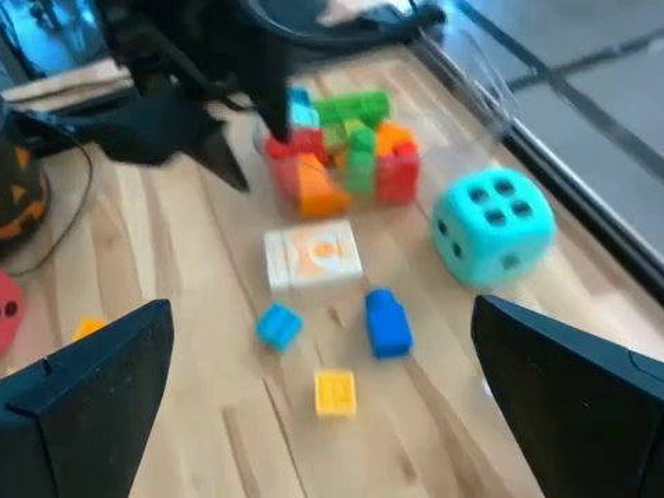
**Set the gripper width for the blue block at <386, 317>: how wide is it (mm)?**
About 34 mm

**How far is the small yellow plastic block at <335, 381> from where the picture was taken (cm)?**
About 37.8 cm

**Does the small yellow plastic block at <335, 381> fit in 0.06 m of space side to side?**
Yes

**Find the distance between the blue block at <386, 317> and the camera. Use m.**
About 0.394 m

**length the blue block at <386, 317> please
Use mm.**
About 61 mm

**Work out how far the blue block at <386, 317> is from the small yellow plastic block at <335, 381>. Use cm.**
About 7.1 cm

